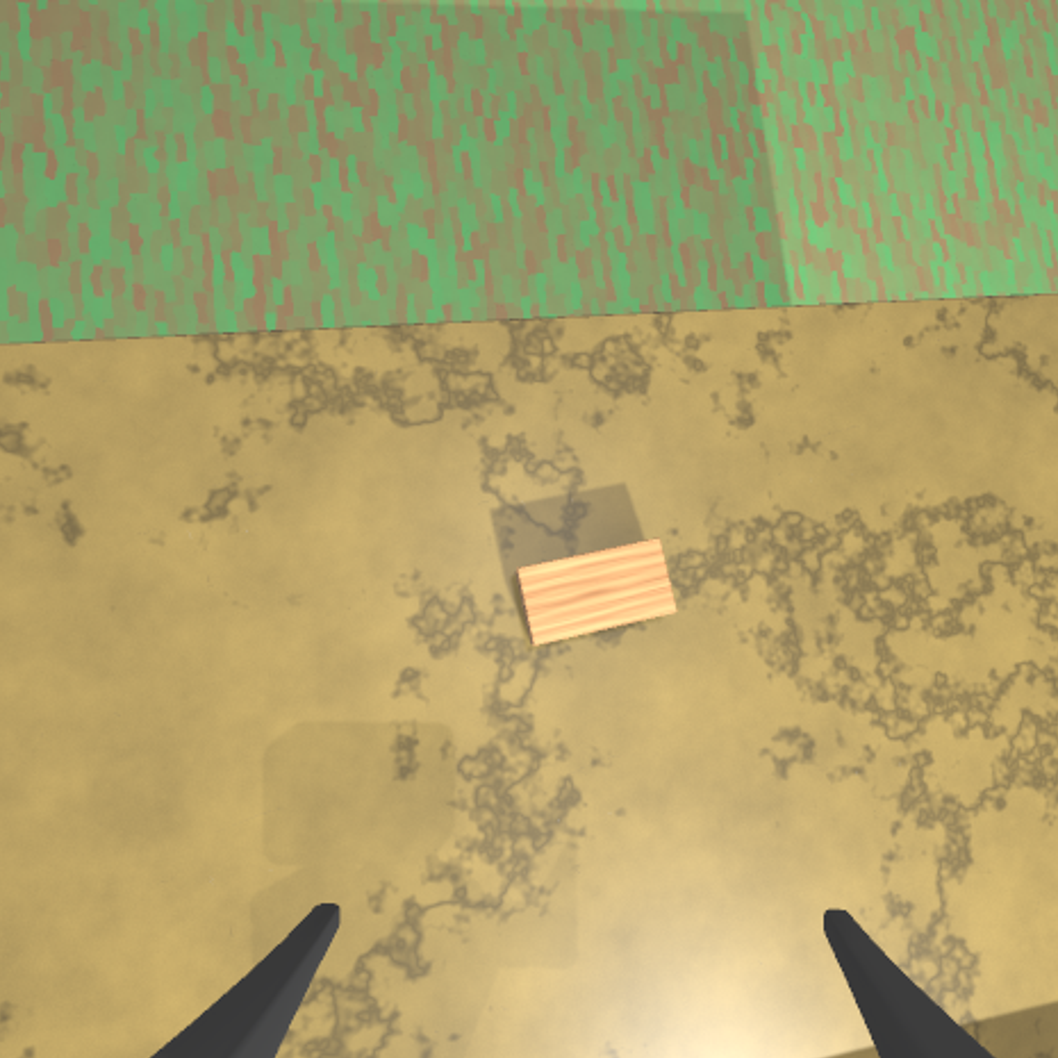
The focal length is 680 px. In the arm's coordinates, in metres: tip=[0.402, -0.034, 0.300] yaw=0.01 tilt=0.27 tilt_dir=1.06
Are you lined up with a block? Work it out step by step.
Block: at (594, 590)
Going straight down, the gripper lands at: (522, 716)
Gap right in the image ≈ 0.039 m
Gap up in the image ≈ 0.076 m
Image right, in the arm's axes = (cos(yaw), sin(yaw)) = (cos(0.01), sin(0.01)) = (1.000, 0.010)
Image up, in the arm's axes = (-sin(yaw), cos(yaw)) = (-0.010, 1.000)
Move = gap right × image right + gap up × image up = 0.039 × (1.000, 0.010) + 0.076 × (-0.010, 1.000) = (0.038, 0.076) m
Goal = tip + move = (0.402, -0.034) + (0.038, 0.076) = (0.440, 0.042) m
Length of the move = √(0.038² + 0.076²) = 0.085 m
Lined up (within 0.02 m)? 0.085 ≥ 0.02, so no
